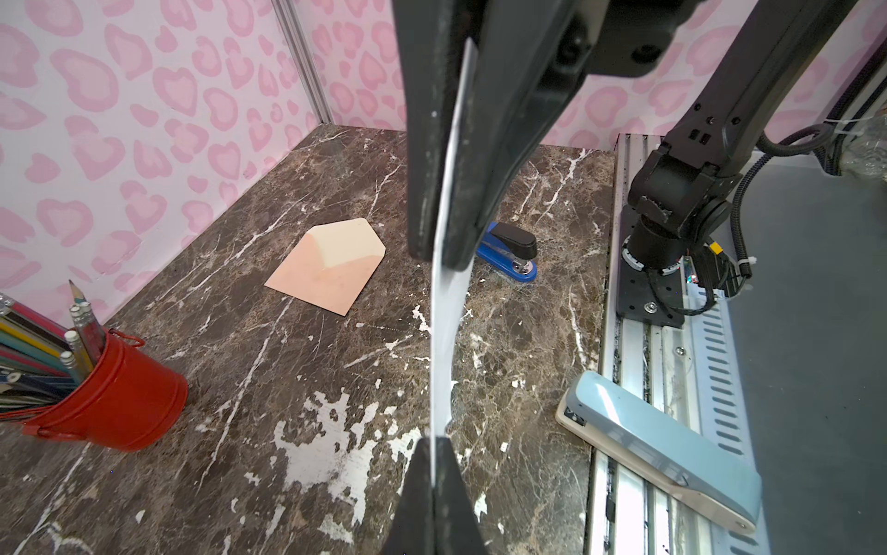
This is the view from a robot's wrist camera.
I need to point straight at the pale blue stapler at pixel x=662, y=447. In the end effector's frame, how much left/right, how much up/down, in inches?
Shift 7.5in to the right and 5.5in down.

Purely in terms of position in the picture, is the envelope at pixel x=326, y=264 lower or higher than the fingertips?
The envelope at pixel x=326, y=264 is higher in the picture.

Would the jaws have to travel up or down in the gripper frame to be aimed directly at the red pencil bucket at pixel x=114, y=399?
The gripper should go down.

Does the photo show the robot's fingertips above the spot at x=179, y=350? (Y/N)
N.

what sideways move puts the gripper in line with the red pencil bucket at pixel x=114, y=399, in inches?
12.7in to the left, roughly.

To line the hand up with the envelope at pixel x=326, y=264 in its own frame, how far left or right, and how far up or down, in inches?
It's 6.5in to the left and 4.7in down in the gripper's frame.

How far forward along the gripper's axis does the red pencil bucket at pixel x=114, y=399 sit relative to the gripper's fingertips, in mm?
Something like 175mm.

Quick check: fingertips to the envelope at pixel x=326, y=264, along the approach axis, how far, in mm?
It's 398mm.

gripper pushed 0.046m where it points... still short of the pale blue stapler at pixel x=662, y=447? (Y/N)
Y

